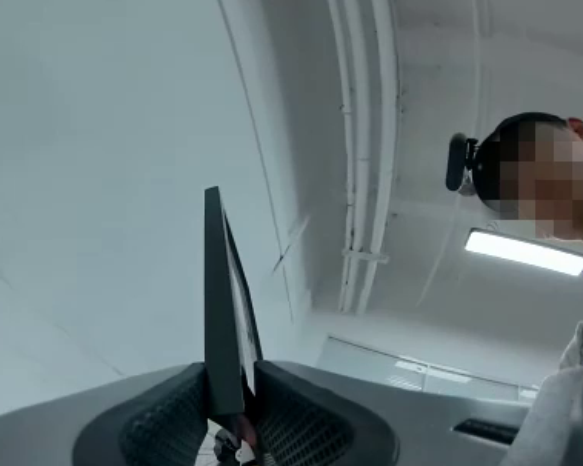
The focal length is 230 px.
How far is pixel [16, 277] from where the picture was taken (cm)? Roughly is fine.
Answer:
25 centimeters
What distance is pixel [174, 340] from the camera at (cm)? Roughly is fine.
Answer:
72 centimeters
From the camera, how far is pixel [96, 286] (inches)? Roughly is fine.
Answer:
17 inches
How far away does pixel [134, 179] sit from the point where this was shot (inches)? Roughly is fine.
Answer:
20 inches
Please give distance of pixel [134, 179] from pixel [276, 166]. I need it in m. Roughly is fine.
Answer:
0.90 meters
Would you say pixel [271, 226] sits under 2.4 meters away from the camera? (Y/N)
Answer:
Y
